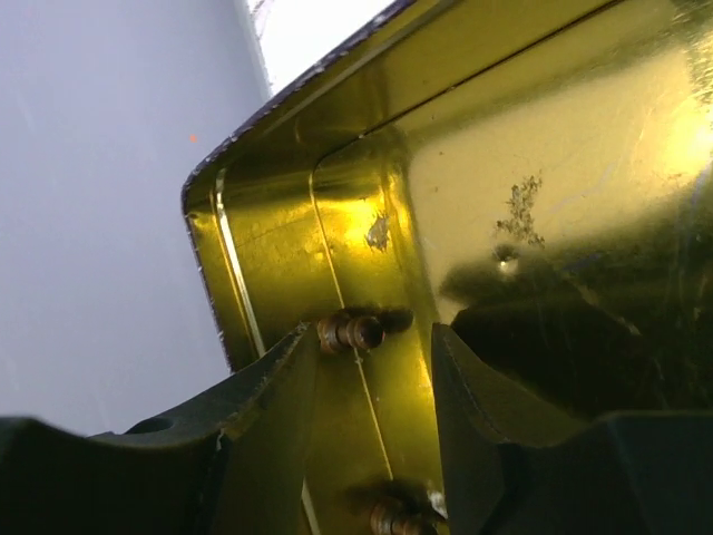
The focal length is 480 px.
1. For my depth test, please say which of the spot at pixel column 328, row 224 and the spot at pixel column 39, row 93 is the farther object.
Farther: the spot at pixel column 39, row 93
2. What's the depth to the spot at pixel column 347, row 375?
Roughly 6.2 inches.
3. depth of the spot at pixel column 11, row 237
Around 7.9 inches.
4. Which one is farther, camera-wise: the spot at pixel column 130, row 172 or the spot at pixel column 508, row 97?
That's the spot at pixel column 130, row 172.
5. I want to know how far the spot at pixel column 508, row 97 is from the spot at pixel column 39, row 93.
Approximately 7.8 inches.
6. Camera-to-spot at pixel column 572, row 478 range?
It's roughly 1.6 inches from the lens.
